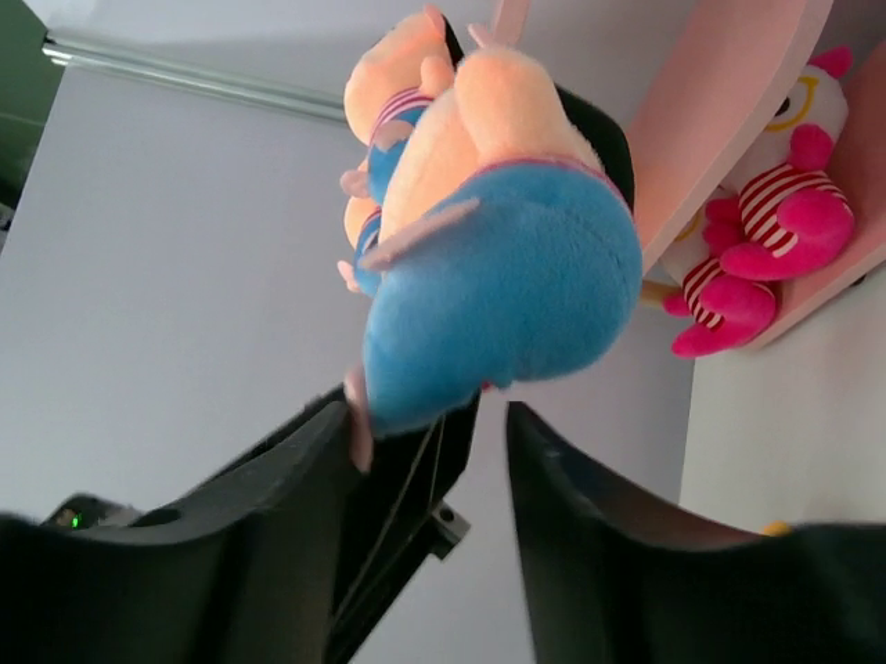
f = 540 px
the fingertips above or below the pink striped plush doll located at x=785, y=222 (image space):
Below
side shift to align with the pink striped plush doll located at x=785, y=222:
Right 28 cm
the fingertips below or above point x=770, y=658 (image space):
Above
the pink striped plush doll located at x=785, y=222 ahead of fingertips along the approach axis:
27 cm
